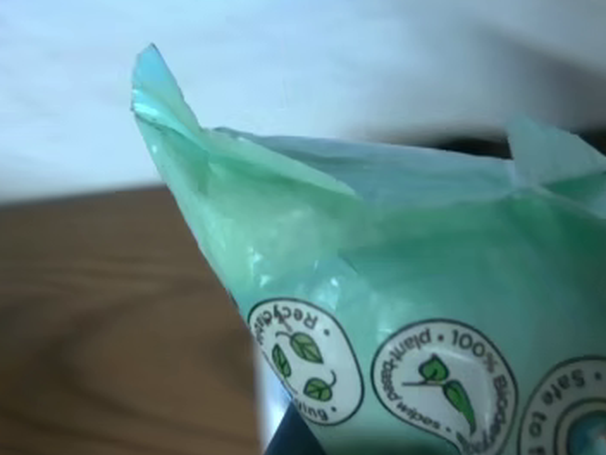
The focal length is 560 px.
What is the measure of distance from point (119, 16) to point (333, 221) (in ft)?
0.631

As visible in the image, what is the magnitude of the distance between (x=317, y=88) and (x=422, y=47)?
0.176ft

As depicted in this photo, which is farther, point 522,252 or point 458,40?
point 458,40

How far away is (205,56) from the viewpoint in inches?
9.35

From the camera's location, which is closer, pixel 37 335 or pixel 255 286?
pixel 255 286

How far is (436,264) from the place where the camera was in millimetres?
59

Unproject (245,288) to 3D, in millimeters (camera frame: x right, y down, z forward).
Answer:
(-6, 7, 66)

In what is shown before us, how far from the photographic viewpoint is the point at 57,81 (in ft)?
0.877

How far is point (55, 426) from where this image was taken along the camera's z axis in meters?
0.334

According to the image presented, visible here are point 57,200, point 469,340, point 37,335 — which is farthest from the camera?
point 57,200

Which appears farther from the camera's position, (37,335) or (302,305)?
(37,335)

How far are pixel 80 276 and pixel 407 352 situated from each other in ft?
1.129

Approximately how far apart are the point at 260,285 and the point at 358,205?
0.048ft

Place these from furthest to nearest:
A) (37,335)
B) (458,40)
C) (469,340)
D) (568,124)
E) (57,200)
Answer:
1. (57,200)
2. (37,335)
3. (568,124)
4. (458,40)
5. (469,340)

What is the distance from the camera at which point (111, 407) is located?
0.324 m

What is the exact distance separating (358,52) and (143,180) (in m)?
0.189

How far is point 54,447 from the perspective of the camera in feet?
1.081

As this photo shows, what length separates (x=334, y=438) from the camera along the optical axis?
6.3 cm

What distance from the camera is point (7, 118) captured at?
301 mm

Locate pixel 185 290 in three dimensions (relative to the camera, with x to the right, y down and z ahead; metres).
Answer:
(-0.065, 0.035, 0.334)

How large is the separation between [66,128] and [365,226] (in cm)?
28.2

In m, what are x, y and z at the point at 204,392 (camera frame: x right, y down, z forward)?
(-0.049, 0.085, 0.305)

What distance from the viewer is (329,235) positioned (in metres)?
0.062
